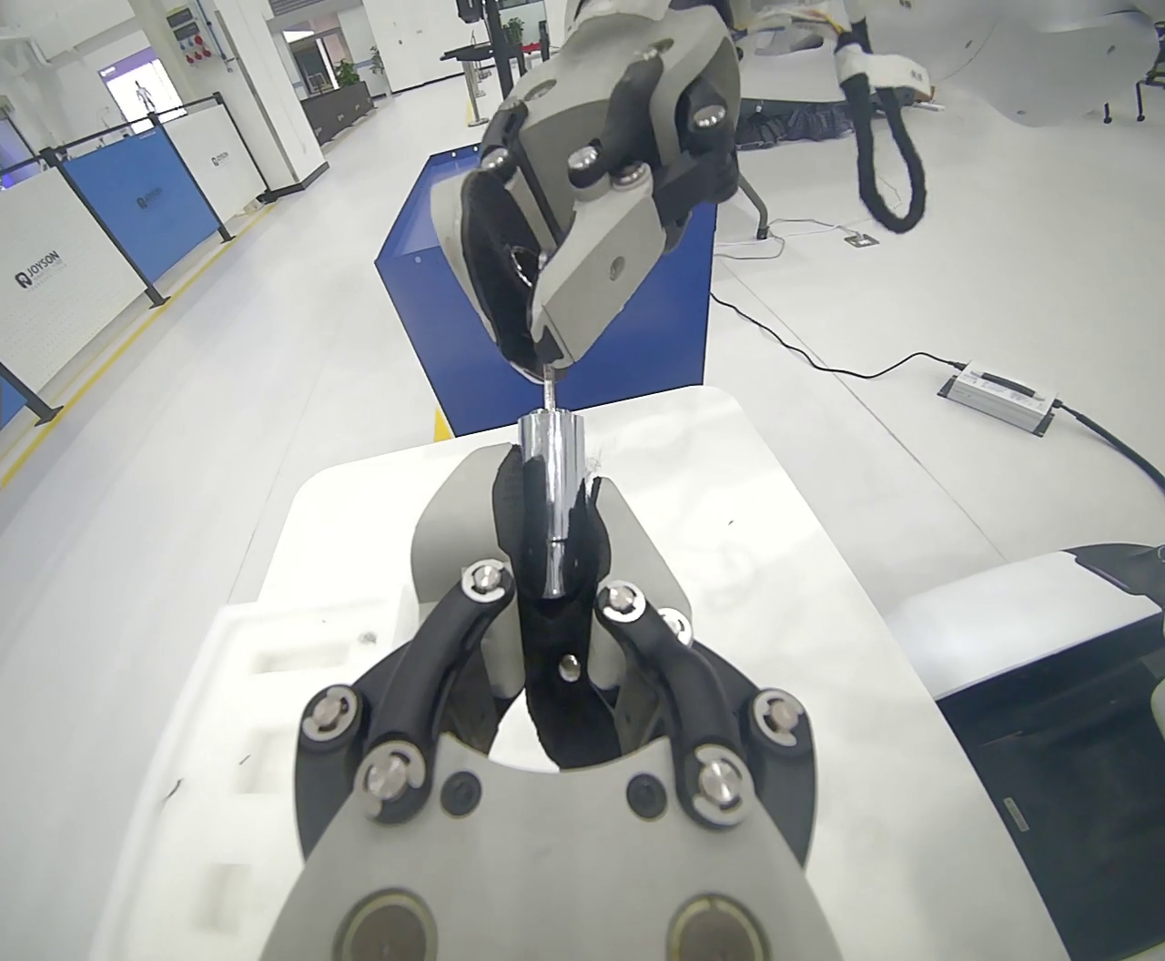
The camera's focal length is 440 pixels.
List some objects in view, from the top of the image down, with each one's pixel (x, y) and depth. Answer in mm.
1. green potted plant: [346, 74]; 5444 mm
2. white partition panel: [207, 139]; 3947 mm
3. blue partition panel: [139, 186]; 3148 mm
4. blue partition panel: [656, 343]; 608 mm
5. white power adapter: [1028, 408]; 1135 mm
6. white foam tray: [211, 855]; 284 mm

